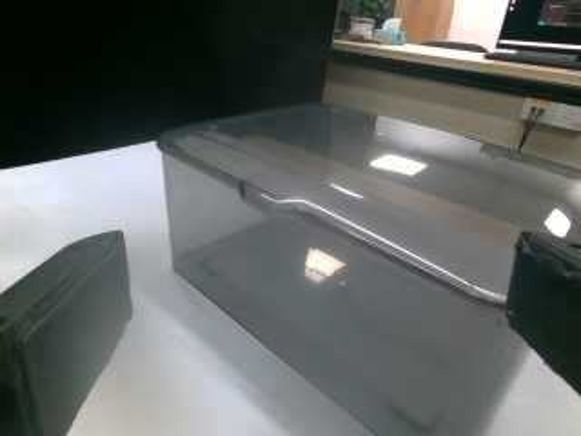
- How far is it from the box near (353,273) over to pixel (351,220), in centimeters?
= 2.4
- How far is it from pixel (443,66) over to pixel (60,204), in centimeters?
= 100.6
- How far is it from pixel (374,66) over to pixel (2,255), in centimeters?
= 109.6
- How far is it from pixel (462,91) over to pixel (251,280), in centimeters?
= 136.4
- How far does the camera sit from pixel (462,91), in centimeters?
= 135.5
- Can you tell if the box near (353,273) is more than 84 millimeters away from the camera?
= Yes
